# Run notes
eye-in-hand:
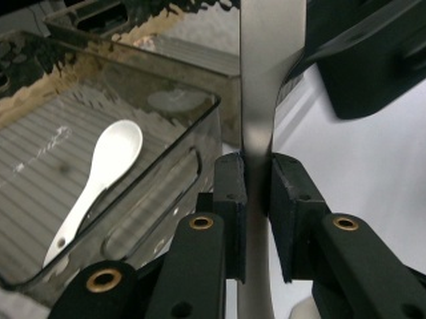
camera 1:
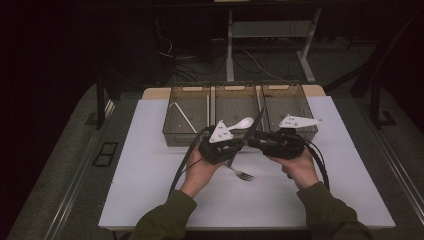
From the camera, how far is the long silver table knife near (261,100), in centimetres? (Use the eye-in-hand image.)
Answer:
9.9 cm
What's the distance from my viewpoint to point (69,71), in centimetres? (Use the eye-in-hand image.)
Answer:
30.9 cm
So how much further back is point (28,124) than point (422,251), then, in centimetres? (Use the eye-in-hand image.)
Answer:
13.2 cm
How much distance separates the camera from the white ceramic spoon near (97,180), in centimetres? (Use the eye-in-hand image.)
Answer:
24.0 cm
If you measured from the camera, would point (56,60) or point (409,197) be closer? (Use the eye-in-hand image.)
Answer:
point (409,197)
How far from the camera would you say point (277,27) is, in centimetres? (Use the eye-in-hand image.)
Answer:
9.0 cm
